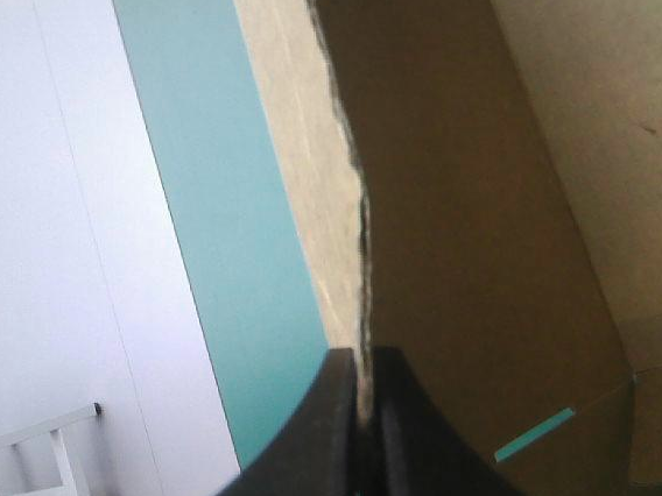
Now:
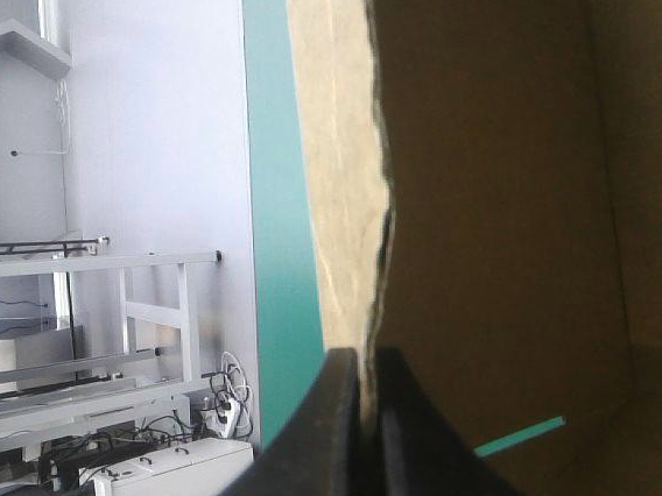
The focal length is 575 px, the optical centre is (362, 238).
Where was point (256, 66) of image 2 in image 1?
[175, 124]
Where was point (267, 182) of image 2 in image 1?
[216, 238]
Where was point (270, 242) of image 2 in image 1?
[235, 302]
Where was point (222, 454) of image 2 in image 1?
out of view
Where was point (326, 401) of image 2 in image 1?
on the gripper
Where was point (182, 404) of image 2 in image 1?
out of view
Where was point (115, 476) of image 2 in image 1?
out of view
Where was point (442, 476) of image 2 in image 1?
on the gripper
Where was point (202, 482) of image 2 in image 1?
out of view
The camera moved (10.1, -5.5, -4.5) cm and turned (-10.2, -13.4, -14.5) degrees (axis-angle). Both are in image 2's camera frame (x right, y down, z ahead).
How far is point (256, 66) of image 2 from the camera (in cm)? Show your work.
Match in image 1: (175, 124)
Lens distortion: small
Corrected for the turn = (175, 124) rotated by (10.2, 13.4, 14.5) degrees = (356, -8)
Parallax in x = 356 - 256 = 100 px
Pixels from centre = 356 - 362 = -6 px
Depth = (focal length * move right - pixels from centre * move ahead) / parallax = (575 * 10.1 - (-6) * (-4.5)) / 100 = (5807.5 - 27) / 100 = 5780.5 / 100 = 57.8 cm
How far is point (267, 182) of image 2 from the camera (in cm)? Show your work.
Match in image 1: (216, 238)
Lens distortion: small
Corrected for the turn = (216, 238) rotated by (10.2, 13.4, 14.5) degrees = (368, 117)
Parallax in x = 368 - 267 = 101 px
Pixels from centre = 368 - 362 = 6 px
Depth = (focal length * move right - pixels from centre * move ahead) / parallax = (575 * 10.1 - 6 * (-4.5)) / 101 = (5807.5 - (-27)) / 101 = 5834.5 / 101 = 57.8 cm
